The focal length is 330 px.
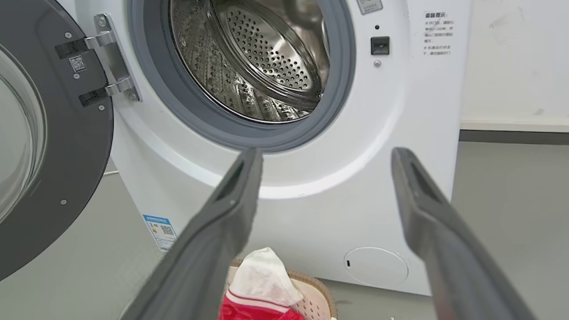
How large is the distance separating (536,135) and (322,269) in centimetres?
77.9

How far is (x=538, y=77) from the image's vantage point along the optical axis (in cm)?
81.8

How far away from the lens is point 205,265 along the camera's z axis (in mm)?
77

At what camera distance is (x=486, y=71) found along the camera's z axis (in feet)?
2.821

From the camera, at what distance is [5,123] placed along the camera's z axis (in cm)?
44.8

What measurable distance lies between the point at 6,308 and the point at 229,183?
98.9 cm

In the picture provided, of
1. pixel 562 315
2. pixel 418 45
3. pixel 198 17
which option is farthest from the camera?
pixel 198 17

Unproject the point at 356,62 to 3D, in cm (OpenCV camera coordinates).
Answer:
(9.0, -12.5, 40.8)

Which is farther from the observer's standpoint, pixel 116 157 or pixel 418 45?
pixel 116 157

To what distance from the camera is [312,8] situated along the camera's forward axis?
75.2 cm

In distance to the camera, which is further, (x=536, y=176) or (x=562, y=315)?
(x=536, y=176)

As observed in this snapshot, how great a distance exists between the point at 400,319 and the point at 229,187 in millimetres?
618

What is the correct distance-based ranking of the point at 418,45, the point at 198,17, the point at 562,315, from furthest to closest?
the point at 198,17 → the point at 562,315 → the point at 418,45

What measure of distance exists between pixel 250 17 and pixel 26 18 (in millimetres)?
481

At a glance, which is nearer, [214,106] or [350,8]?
[350,8]

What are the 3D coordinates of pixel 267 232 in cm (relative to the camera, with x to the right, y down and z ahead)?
(-3.2, 13.4, 63.2)

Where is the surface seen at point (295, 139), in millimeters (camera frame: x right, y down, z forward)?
(16, -33, 507)

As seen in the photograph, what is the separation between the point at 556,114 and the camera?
0.853 m

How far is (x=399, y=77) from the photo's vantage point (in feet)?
1.287

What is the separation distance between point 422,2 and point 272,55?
56.3 cm

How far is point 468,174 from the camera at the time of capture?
0.880 metres

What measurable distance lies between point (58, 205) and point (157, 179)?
0.162 meters

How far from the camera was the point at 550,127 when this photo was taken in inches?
33.94
